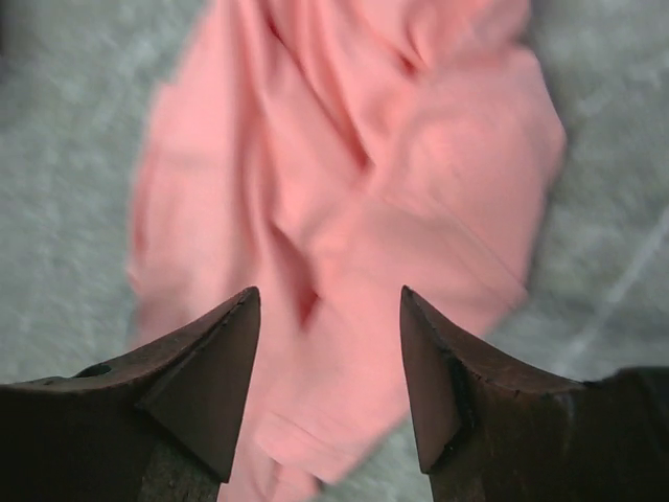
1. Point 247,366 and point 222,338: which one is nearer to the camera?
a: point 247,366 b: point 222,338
b
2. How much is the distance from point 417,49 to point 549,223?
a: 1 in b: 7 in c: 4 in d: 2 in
c
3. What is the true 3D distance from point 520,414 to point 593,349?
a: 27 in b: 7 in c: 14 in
b
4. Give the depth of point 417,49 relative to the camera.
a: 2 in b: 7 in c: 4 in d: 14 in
b
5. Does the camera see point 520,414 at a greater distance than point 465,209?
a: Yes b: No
b
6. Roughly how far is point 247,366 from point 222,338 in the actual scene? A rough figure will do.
1 in
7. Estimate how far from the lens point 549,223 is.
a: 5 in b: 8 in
b
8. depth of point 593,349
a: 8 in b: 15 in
a
